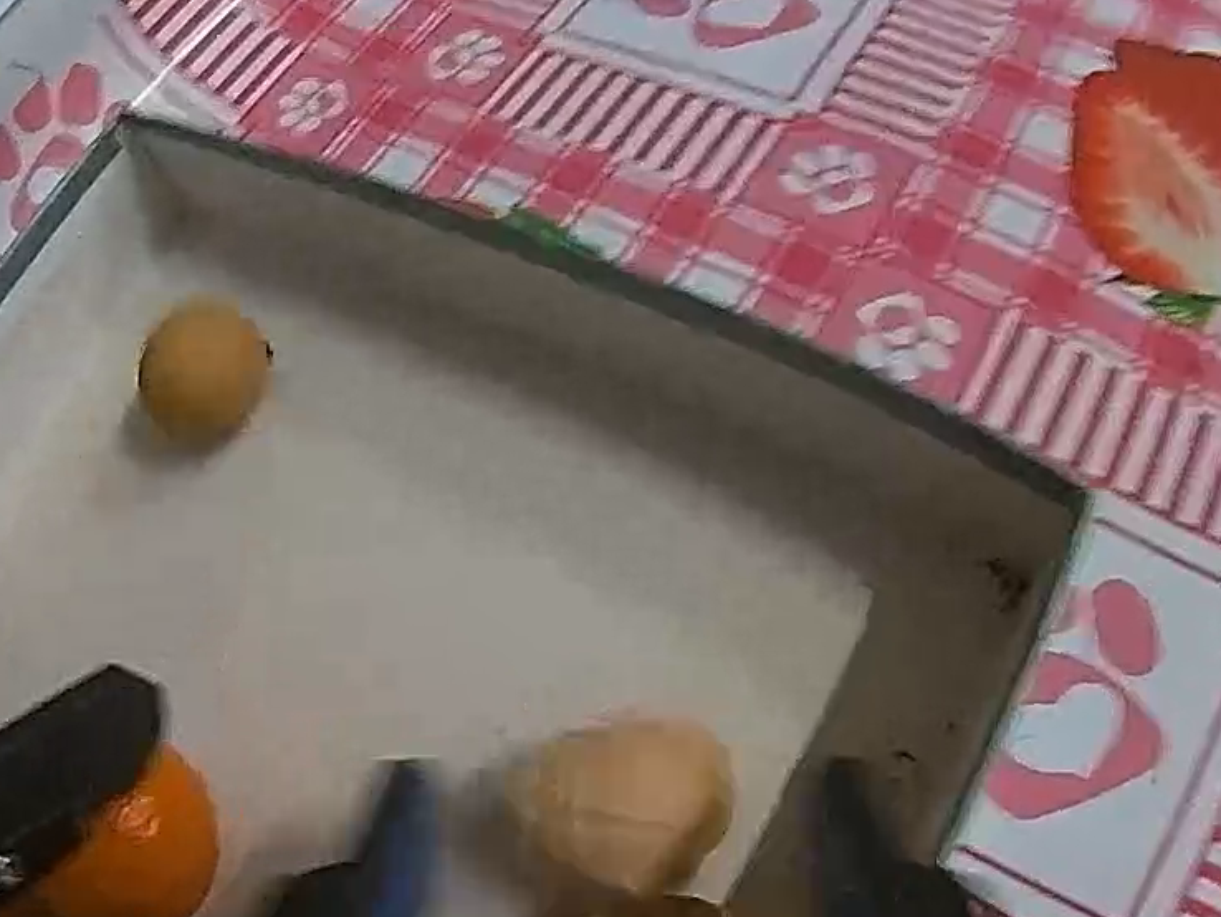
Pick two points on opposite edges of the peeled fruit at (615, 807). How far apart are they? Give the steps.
Physical size ≈ 2.5 cm
Endpoints: (615, 717), (615, 892)
Size in pixels = 892 − 717 = 175 px
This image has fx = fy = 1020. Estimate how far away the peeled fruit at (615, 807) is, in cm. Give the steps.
Depth = focal length × physical size / size in pixels = 1020 × 2.5 / 175 = 14.6 cm
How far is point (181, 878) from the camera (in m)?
0.144
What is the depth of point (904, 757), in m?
0.153
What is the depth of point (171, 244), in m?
0.215
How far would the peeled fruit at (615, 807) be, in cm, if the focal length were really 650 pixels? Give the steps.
Depth = focal length × physical size / size in pixels = 650 × 2.5 / 175 = 9.3 cm
